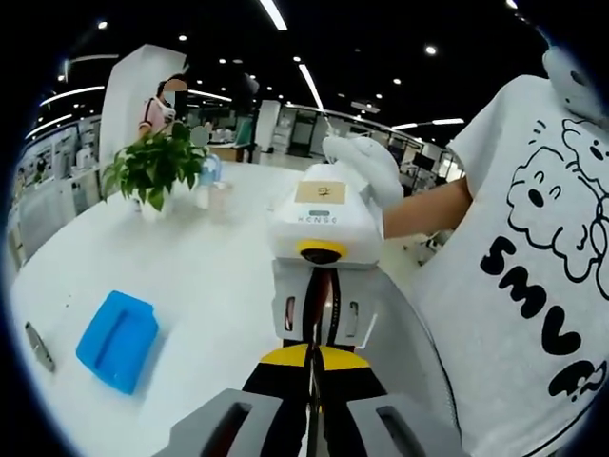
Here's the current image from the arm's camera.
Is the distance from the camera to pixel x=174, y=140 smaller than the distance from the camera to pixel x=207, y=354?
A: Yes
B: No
B
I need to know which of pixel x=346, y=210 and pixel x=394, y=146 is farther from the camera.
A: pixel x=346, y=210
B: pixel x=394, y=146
B
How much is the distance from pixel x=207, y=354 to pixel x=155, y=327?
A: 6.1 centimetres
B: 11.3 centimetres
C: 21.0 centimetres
B
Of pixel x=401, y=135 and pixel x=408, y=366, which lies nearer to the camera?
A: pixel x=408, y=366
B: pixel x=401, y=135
A
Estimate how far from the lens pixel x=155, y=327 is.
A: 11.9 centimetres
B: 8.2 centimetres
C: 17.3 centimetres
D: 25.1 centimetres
D
